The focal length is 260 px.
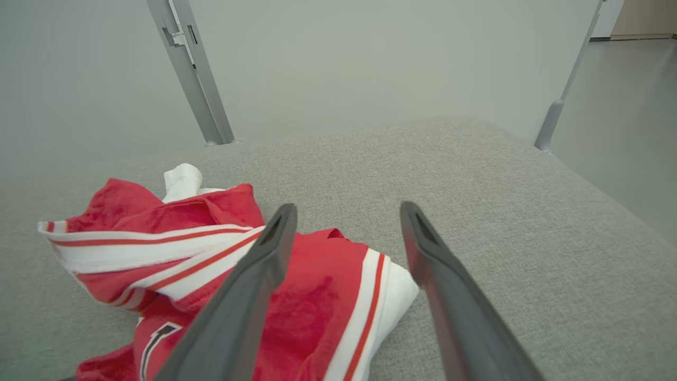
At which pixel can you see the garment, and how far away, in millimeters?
(317, 296), 128 millimeters

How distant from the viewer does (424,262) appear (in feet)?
0.266

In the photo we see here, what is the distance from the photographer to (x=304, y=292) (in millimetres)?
128

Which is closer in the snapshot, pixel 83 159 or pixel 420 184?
pixel 420 184

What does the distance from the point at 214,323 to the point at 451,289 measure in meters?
0.060

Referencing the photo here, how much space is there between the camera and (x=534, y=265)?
188 mm

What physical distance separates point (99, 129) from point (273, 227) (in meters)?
0.785

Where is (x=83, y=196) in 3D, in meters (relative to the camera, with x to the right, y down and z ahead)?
(-0.296, 0.008, 0.293)

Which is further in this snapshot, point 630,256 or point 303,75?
point 303,75

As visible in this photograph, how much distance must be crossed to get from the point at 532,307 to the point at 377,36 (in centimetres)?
58.4

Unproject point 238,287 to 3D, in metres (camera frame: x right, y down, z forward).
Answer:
(-0.027, 0.026, 0.070)

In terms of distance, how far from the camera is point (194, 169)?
25.8 centimetres

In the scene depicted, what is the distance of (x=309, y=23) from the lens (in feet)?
1.776

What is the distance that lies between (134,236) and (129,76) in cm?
61.2

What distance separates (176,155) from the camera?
36.4 cm

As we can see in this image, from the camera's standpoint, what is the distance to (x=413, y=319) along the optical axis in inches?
6.45

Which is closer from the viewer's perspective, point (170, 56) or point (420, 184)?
point (420, 184)

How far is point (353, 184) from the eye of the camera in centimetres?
27.7
